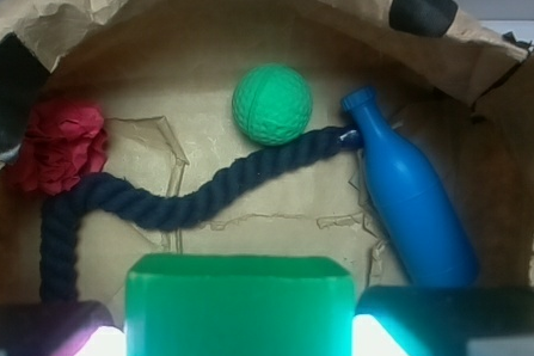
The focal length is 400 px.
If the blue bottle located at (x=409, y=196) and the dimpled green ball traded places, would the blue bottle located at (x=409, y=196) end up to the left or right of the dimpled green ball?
Left.
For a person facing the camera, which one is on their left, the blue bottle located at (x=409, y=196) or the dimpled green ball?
The blue bottle.
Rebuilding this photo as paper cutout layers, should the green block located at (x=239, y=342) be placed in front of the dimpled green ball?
Yes.
